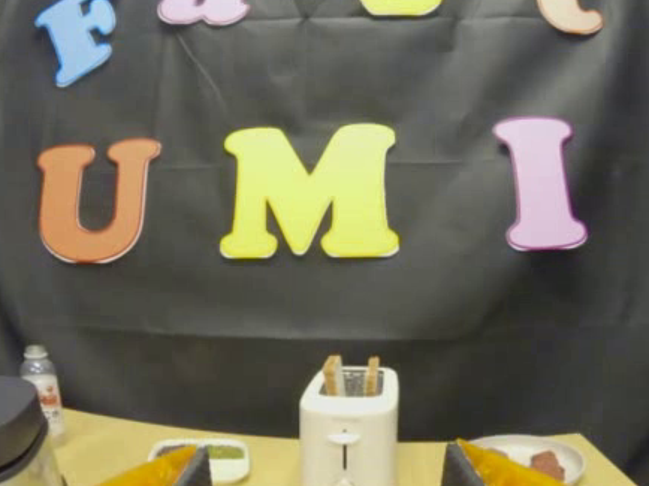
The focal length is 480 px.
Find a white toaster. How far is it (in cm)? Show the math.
Position in the image: (346, 417)
Edge pixels: (299, 432), (395, 436)
Size in the image = sqrt((395 - 299)^2 + (436 - 432)^2) = 96 px
Real size ≈ 12.0 cm
Depth = focal length * real size / size in the image = 480 * 12.0 / 96 = 60.0 cm
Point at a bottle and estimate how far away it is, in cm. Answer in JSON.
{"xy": [39, 370], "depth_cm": 66.8}
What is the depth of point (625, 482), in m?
0.512
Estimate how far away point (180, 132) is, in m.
0.962
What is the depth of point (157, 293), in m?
0.951
